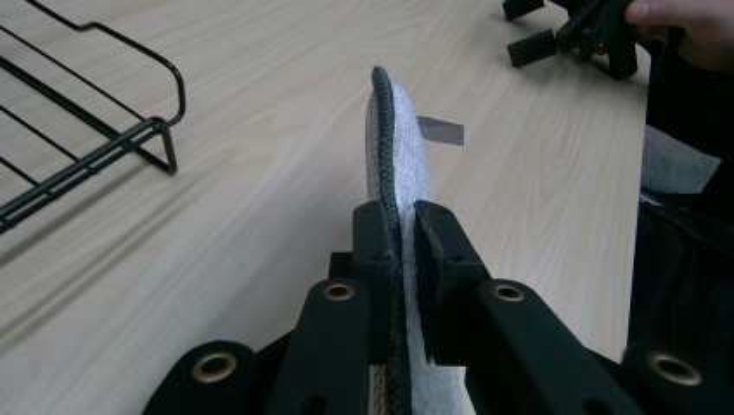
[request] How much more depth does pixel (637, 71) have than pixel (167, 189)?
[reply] Depth-wise, pixel (637, 71) exceeds pixel (167, 189) by 23.1 cm.
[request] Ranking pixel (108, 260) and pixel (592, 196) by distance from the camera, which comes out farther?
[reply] In terms of distance to the camera, between pixel (108, 260) and pixel (592, 196) the larger belongs to pixel (592, 196).
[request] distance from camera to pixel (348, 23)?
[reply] The depth at pixel (348, 23) is 34.5 cm.
